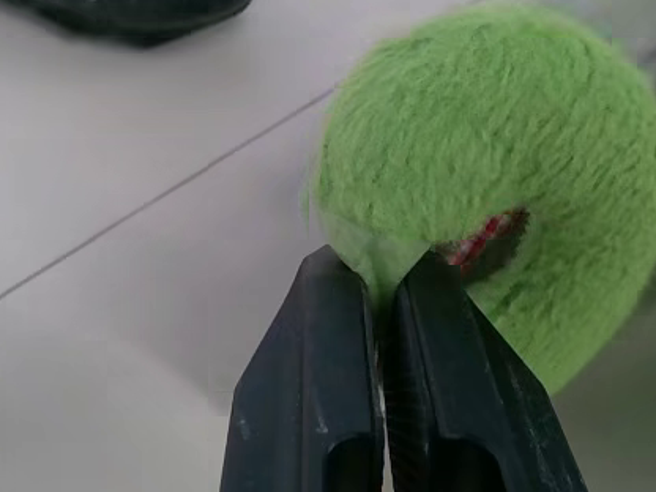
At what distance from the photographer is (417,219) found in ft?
0.264

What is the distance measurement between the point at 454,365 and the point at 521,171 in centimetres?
3.0

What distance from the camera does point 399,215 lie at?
0.262ft

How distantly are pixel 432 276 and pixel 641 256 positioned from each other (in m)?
0.037

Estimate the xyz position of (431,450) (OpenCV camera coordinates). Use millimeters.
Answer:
(10, 20, 62)

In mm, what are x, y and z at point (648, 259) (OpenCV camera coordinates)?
(48, 2, 95)

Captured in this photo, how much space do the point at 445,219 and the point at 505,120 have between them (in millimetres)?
15

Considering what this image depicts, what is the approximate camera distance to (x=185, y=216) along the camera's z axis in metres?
0.257

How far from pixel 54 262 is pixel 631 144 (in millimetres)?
203

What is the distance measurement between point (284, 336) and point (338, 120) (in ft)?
0.094

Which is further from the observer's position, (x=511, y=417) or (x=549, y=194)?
(x=549, y=194)

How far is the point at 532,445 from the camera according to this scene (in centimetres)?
6.2

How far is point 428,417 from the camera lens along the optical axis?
2.48 inches

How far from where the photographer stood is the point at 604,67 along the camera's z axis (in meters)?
0.079

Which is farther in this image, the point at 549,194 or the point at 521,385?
the point at 549,194

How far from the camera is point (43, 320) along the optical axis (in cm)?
21.1

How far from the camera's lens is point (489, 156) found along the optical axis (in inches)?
3.13

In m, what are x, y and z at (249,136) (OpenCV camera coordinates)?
(-0.038, -0.054, 0.304)

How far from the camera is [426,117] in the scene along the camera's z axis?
0.076 m
